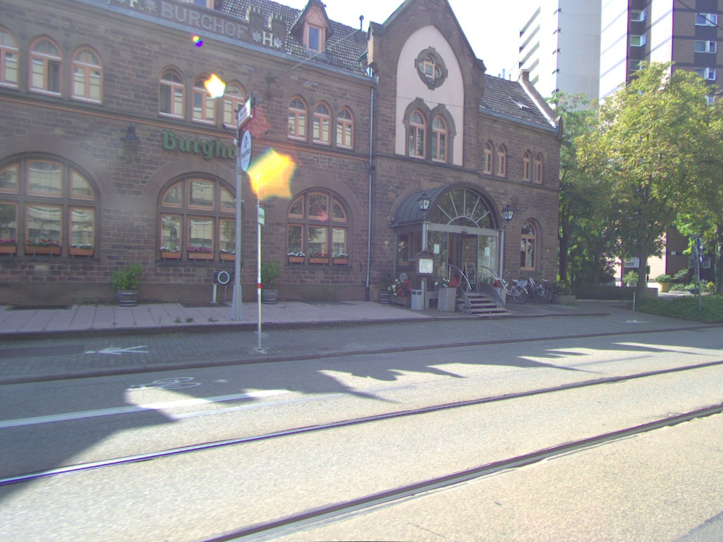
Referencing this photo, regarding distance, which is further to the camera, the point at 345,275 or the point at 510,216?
the point at 510,216

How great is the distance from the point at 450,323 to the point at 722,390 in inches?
277

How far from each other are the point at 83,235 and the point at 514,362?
38.6 ft

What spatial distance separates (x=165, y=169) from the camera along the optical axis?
13300 millimetres

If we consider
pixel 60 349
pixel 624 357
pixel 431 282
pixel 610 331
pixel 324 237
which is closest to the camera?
pixel 60 349

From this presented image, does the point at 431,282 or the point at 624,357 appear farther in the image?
the point at 431,282

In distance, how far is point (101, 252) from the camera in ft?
41.0

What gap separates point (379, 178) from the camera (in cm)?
1653

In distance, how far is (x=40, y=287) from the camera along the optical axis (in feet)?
38.7

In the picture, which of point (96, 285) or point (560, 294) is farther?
point (560, 294)

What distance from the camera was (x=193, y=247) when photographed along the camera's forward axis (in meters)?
13.8

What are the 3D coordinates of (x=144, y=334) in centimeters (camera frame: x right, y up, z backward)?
(-448, -128, -926)

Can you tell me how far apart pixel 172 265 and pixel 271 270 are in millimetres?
2910

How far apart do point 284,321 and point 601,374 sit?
6942 mm

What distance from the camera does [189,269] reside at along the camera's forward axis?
13.7 meters

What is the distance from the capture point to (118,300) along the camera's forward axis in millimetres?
12194

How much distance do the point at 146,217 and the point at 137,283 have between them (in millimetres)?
1847

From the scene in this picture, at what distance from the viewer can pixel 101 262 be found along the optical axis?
493 inches

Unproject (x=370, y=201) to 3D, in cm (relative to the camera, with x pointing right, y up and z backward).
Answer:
(34, 248, -1653)

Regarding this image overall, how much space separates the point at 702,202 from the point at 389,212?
665 inches

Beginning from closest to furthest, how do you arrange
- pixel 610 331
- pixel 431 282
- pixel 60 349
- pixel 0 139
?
pixel 60 349
pixel 0 139
pixel 610 331
pixel 431 282

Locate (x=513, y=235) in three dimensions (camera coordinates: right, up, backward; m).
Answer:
(7.07, 1.61, -20.61)

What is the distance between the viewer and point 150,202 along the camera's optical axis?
13.1 m
